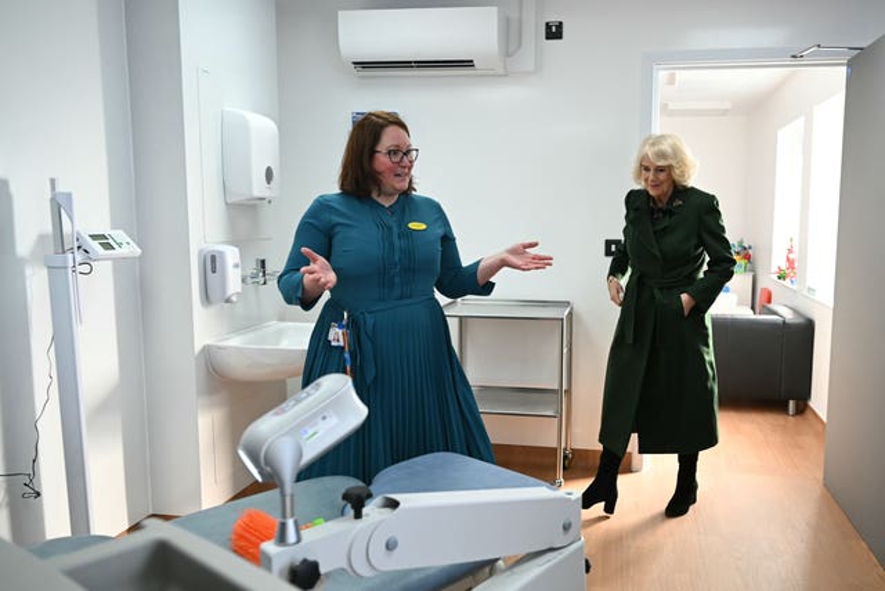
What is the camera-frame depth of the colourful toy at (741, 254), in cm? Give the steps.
Opposite edges: (740, 239), (746, 272)
True size parallel to the image plane ≈ 34.4 cm
Size in the image = √((746 - 740)² + (272 - 239)²) = 34 px
Focal length ≈ 760 px
Distance = focal length · true size / size in the image = 760 · 34.4 / 34 = 768.9 cm
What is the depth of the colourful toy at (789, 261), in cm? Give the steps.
Opposite edges: (793, 238), (780, 280)
True size parallel to the image plane ≈ 35.1 cm
Size in the image = √((793 - 780)² + (280 - 238)²) = 44 px
Distance = focal length · true size / size in the image = 760 · 35.1 / 44 = 606.3 cm
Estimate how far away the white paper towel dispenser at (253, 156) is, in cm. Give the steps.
Opposite edges: (248, 110), (247, 203)
True size parallel to the image plane ≈ 38.5 cm
Size in the image = √((248 - 247)² + (203 - 110)²) = 93 px
Distance = focal length · true size / size in the image = 760 · 38.5 / 93 = 314.6 cm
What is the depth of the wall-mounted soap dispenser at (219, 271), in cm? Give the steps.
Opposite edges: (220, 244), (224, 303)
True size parallel to the image plane ≈ 23.4 cm
Size in the image = √((224 - 220)² + (303 - 244)²) = 59 px
Distance = focal length · true size / size in the image = 760 · 23.4 / 59 = 301.4 cm
